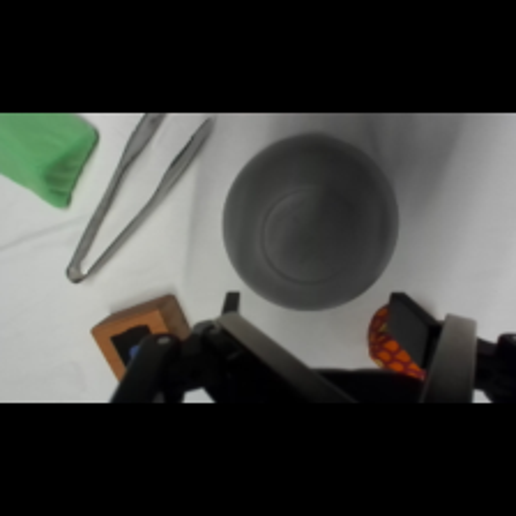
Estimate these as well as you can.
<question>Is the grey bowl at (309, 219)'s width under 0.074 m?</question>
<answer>no</answer>
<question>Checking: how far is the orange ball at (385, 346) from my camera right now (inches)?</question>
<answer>10.4 in</answer>
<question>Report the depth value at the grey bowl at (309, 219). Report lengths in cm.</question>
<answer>22.7 cm</answer>
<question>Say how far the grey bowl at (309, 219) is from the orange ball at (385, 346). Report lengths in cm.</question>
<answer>14.5 cm</answer>
